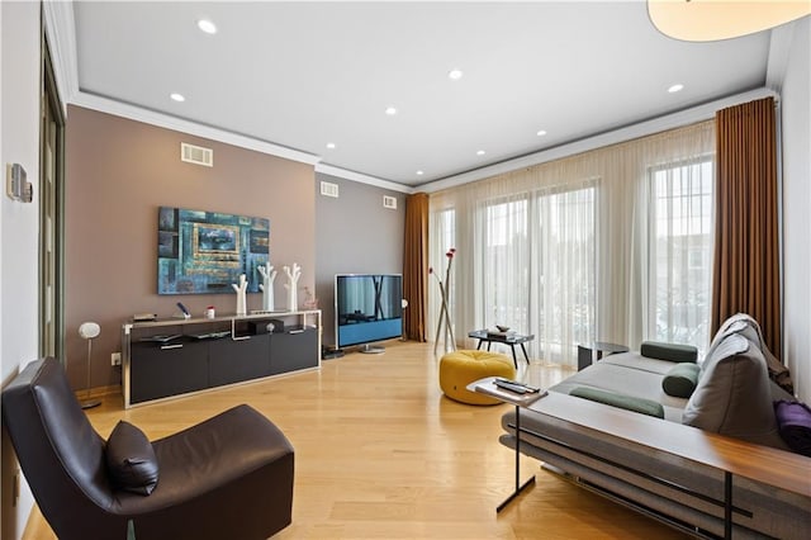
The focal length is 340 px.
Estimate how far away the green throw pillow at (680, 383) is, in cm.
223.9
